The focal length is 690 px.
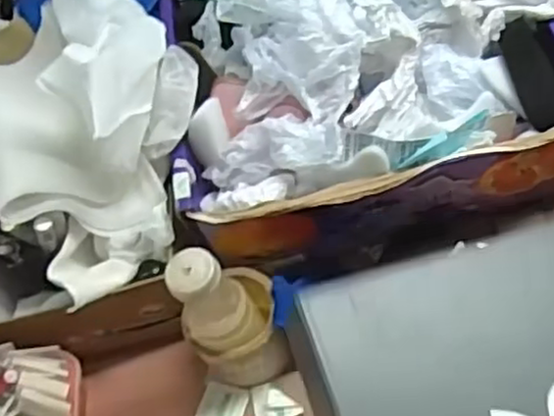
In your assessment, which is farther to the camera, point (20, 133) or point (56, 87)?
point (20, 133)

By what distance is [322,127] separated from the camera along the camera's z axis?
0.63 m

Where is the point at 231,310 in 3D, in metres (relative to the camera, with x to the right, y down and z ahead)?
(-0.035, 0.086, 0.613)

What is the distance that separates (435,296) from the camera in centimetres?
40.5

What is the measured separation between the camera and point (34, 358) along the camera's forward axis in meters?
0.67

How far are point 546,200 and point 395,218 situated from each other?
0.544 feet

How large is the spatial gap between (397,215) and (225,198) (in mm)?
170

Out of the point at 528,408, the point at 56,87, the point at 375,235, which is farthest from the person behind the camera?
the point at 375,235

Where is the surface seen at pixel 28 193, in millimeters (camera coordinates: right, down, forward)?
(-206, -14, 640)

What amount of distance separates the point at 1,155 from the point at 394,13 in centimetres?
38.4

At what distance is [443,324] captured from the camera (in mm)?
398

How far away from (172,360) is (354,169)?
0.26 m

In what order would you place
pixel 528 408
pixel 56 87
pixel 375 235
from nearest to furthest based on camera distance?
pixel 528 408 → pixel 56 87 → pixel 375 235

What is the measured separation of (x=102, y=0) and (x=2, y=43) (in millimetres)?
175

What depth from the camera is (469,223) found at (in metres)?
0.71

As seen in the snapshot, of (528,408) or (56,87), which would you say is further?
(56,87)

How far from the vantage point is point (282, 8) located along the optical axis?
2.071ft

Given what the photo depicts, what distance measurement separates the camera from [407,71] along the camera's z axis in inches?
25.79

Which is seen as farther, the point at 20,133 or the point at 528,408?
the point at 20,133

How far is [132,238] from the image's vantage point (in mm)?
685

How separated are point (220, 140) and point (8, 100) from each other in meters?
0.24

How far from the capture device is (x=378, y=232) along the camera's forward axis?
70.8cm

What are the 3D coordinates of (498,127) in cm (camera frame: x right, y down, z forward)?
(21.7, -7.9, 65.2)
